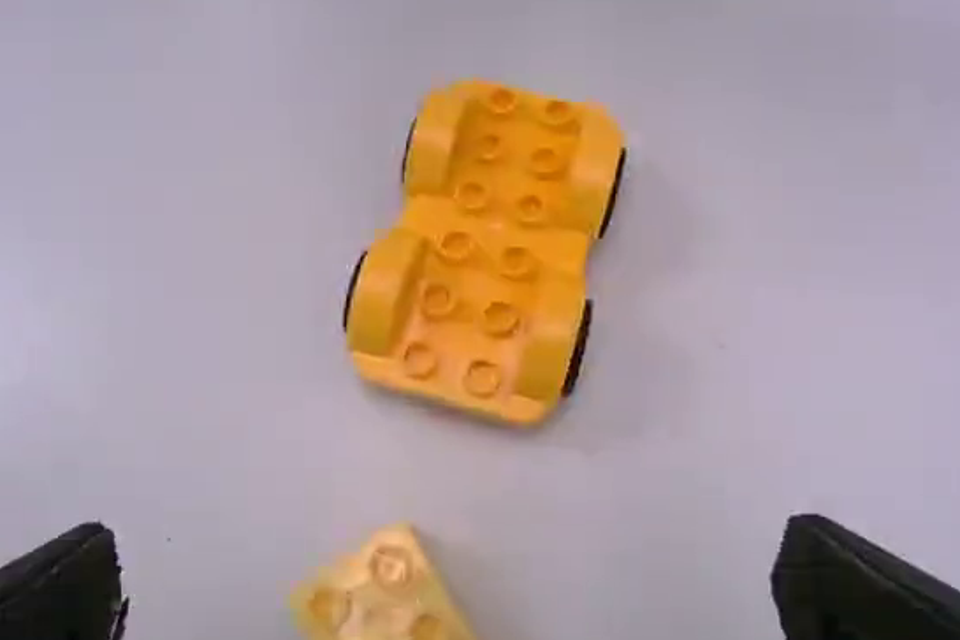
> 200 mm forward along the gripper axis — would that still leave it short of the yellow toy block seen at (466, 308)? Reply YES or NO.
NO
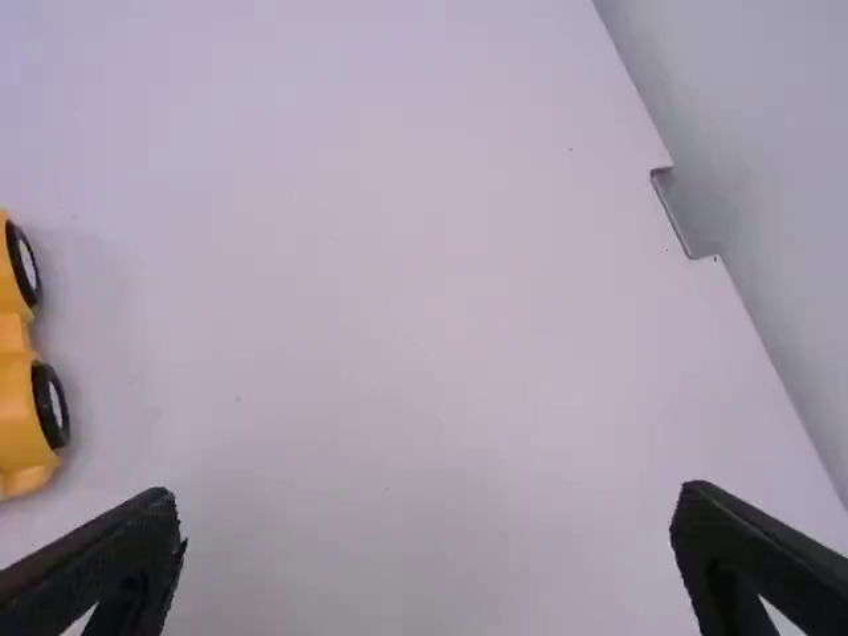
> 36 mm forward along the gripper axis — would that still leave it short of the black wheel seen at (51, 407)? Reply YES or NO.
YES
